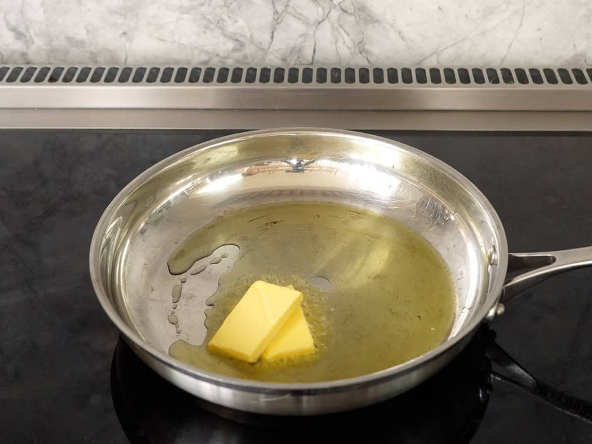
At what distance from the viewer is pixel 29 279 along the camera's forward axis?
0.70m

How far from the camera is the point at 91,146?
0.88 m

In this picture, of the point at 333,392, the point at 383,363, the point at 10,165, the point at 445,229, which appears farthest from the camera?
the point at 10,165

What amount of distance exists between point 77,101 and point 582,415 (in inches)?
28.7

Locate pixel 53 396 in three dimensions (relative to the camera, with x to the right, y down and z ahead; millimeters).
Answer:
(-206, 148, 585)

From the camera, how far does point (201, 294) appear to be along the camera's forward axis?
0.66m

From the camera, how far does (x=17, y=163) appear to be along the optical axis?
861mm

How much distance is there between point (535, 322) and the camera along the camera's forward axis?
64 cm

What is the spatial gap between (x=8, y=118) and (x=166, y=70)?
222 millimetres

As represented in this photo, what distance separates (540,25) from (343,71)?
266 mm

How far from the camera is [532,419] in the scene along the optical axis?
0.56 meters

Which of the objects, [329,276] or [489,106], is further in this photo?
[489,106]

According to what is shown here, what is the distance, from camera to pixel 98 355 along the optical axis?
0.62 m

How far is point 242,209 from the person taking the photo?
2.53ft

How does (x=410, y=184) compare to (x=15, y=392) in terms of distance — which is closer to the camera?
(x=15, y=392)

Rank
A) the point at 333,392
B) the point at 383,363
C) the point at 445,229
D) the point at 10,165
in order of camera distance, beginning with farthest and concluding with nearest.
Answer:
the point at 10,165 > the point at 445,229 > the point at 383,363 > the point at 333,392

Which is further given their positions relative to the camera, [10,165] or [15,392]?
[10,165]

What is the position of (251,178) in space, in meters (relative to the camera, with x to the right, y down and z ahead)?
(-0.05, -0.05, 0.80)

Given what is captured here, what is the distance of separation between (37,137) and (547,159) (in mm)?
655

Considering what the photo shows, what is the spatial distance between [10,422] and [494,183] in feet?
1.87

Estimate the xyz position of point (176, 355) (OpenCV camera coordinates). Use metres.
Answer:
(-0.10, 0.11, 0.59)

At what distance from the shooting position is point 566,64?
0.94 m

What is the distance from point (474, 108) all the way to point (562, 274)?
1.02ft
